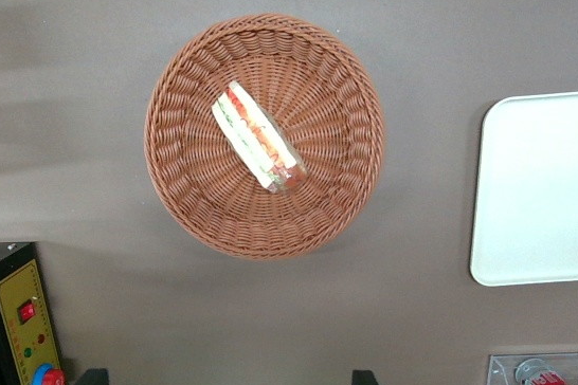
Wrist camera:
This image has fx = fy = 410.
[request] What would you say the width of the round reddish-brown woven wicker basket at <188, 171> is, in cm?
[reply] Around 29.1 centimetres, I'd say.
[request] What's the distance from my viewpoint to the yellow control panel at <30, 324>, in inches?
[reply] I'd say 22.9 inches.
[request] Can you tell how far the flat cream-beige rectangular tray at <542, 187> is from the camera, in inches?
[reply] About 22.3 inches from the camera.
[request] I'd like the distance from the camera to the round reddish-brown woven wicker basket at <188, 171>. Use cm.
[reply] Around 55.8 centimetres.
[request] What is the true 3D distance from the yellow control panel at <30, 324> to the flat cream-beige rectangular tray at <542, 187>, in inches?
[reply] Around 29.4 inches.
